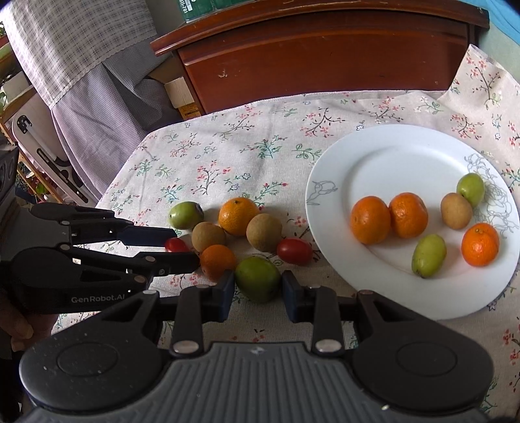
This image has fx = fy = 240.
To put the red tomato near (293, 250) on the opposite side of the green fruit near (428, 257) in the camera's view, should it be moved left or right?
right

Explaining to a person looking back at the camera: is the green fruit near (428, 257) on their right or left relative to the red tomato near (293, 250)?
left

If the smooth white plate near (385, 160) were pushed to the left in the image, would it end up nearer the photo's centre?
yes

